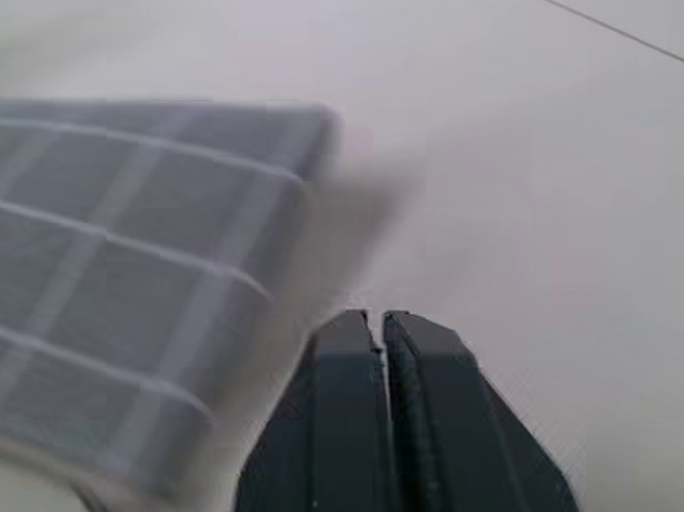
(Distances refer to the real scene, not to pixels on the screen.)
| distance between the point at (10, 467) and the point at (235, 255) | 77 millimeters. |
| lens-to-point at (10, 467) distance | 150 millimeters. |
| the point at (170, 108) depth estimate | 221 millimeters. |
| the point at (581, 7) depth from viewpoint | 311 millimeters. |
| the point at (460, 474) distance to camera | 62 millimeters. |
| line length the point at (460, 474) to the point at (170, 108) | 187 millimeters. |
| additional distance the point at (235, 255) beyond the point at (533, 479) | 116 millimeters. |
